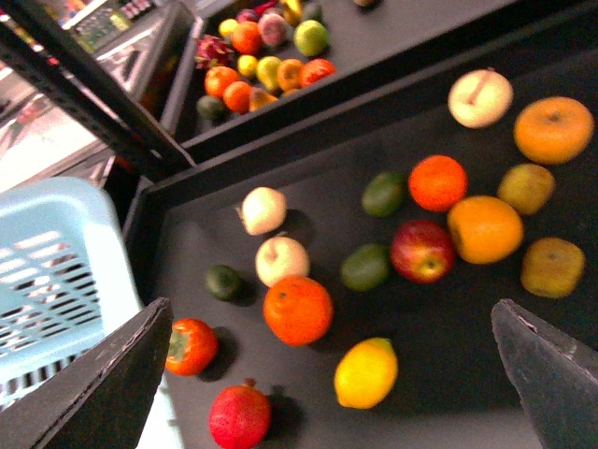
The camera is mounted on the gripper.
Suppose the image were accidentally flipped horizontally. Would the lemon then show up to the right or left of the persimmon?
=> left
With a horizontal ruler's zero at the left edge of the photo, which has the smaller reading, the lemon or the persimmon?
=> the persimmon
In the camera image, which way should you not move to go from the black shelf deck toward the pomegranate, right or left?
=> right
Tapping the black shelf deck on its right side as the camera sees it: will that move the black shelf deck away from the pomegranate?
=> no
